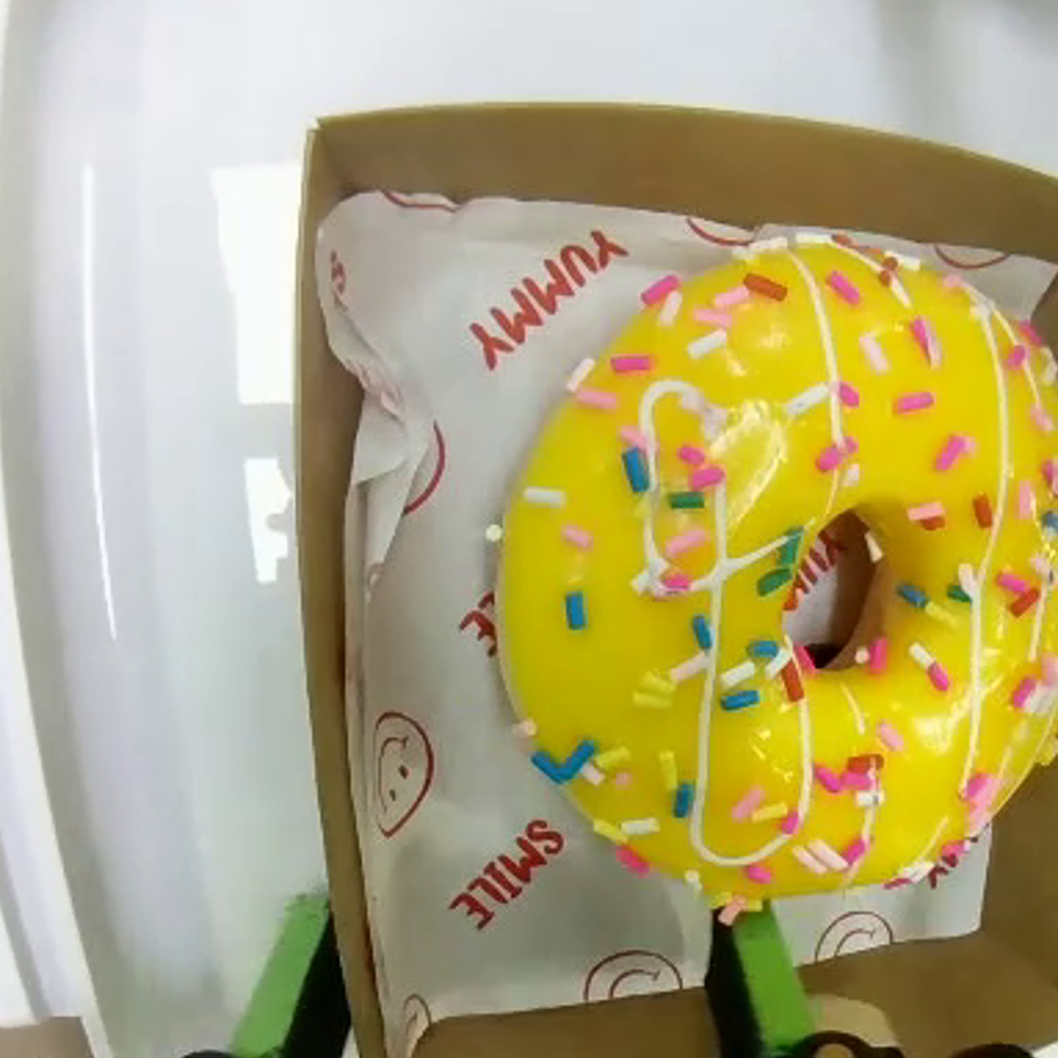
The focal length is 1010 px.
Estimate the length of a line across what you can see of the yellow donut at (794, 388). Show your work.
True size ≈ 8.3 cm
Edge pixels: (741, 253), (854, 881)
Size in pixels = √((854 − 741)² + (881 − 253)²) = 638 px
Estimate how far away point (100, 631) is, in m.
0.143
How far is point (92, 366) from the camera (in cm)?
13.5
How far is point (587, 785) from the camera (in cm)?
12.8
